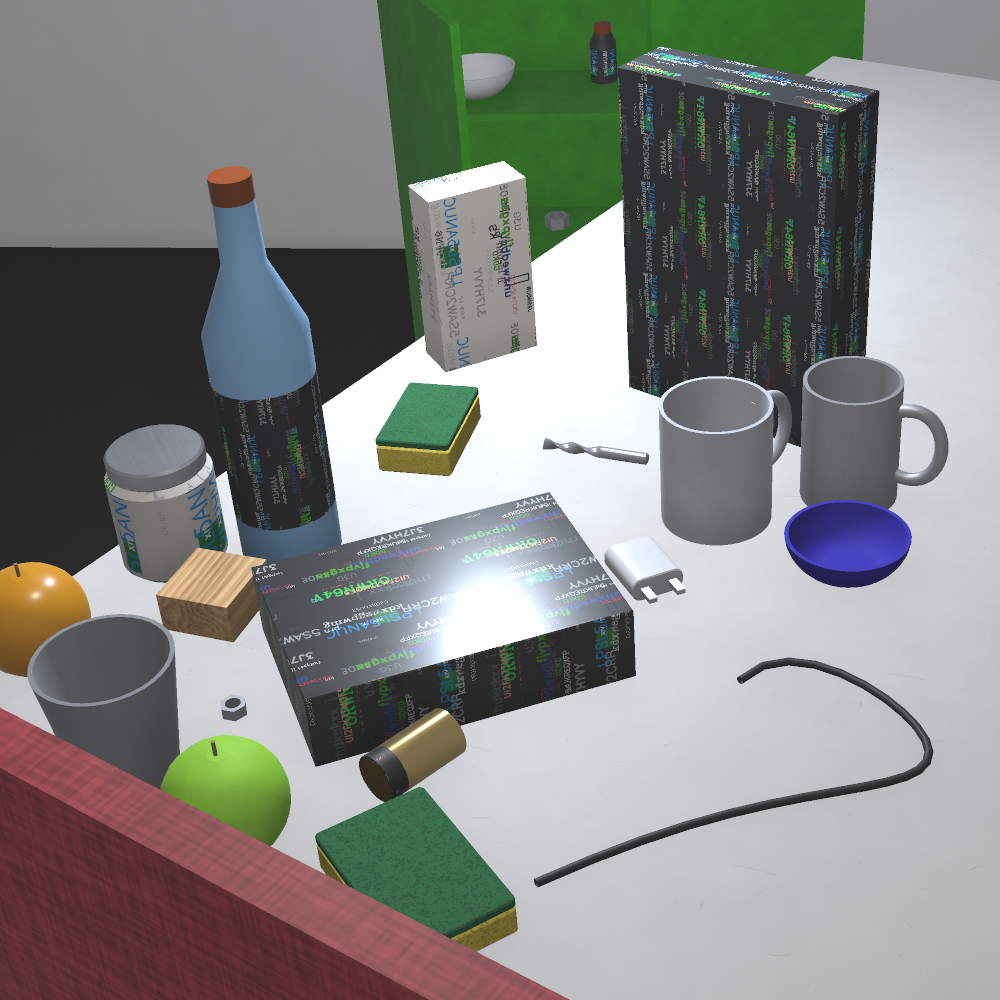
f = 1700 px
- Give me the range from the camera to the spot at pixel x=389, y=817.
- approximately 1.00 metres
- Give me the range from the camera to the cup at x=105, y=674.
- approximately 1.08 metres
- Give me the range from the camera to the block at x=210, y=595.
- approximately 1.19 metres
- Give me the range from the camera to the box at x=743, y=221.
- approximately 1.29 metres
